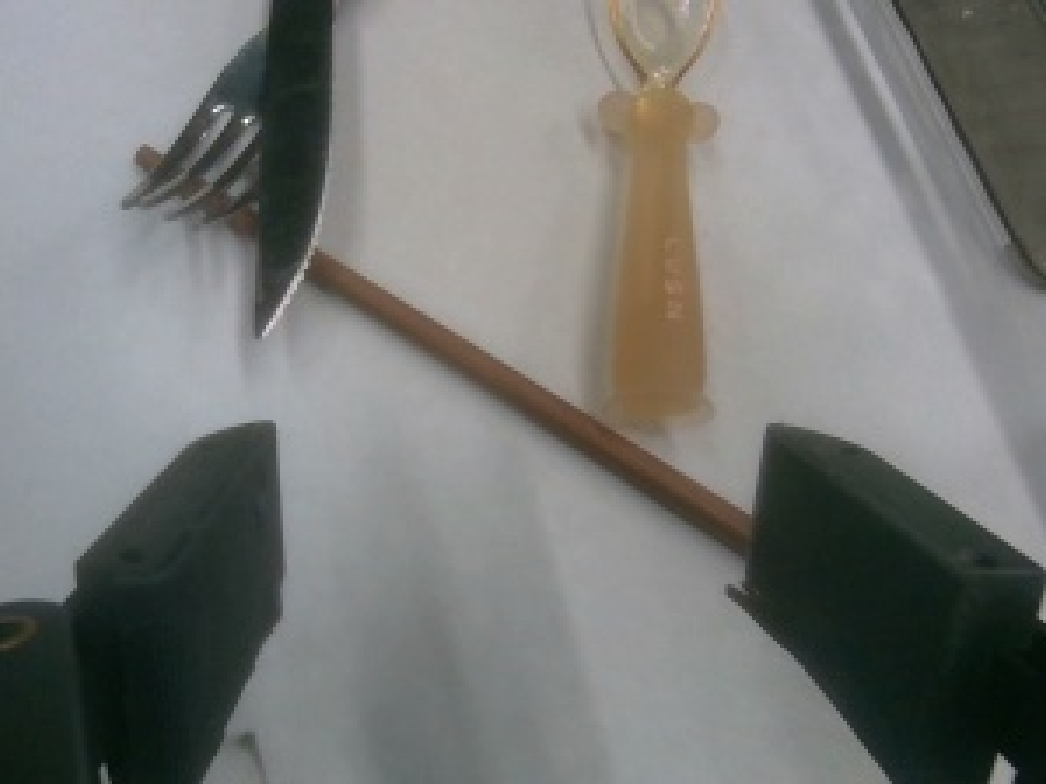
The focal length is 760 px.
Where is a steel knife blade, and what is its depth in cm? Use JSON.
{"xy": [281, 243], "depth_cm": 14.1}
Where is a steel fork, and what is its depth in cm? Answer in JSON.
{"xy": [204, 173], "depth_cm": 15.5}
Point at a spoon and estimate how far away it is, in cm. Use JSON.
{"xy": [662, 218], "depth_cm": 15.7}
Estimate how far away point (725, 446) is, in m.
0.16
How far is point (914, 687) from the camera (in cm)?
7.0
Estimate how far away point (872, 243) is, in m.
0.18
